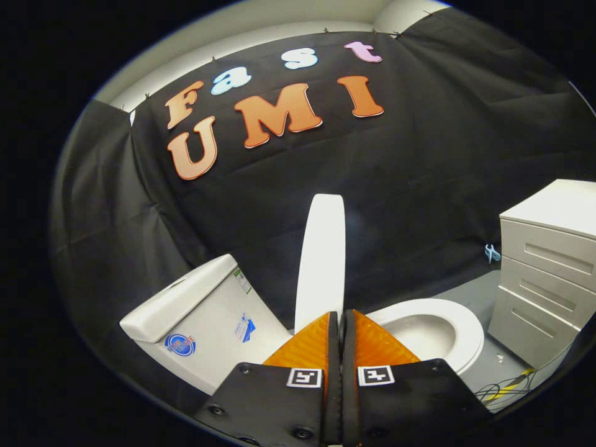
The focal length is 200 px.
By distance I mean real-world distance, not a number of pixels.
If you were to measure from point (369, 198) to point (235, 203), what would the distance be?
0.68 metres

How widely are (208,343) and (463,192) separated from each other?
132.6 cm

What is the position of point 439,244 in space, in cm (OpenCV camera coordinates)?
(79.0, 13.5, 93.8)

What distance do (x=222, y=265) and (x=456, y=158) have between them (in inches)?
49.15

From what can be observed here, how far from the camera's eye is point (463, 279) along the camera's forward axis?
0.88 meters

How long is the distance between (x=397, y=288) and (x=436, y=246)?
1.186ft

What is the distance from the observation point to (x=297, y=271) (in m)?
1.06

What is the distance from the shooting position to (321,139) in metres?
0.91

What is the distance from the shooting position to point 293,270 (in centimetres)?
106.6

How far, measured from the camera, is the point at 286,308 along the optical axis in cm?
112.6

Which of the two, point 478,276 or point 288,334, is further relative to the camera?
point 478,276

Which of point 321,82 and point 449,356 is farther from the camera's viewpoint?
point 321,82

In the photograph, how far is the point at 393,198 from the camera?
92.7 centimetres

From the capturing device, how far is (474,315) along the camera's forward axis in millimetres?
281

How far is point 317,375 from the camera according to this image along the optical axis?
0.203ft

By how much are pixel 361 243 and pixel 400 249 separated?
0.22m

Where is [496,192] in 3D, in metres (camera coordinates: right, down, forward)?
(1.226, -0.260, 0.808)

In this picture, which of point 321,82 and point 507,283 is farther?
point 321,82

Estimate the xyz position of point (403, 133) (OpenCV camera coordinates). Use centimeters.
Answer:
(51.7, -55.5, 85.5)

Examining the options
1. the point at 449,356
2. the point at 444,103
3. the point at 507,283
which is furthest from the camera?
the point at 444,103

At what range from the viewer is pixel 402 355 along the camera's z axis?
2.80 inches

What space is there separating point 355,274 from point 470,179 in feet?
3.09

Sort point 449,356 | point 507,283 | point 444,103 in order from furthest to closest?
point 444,103 > point 507,283 > point 449,356
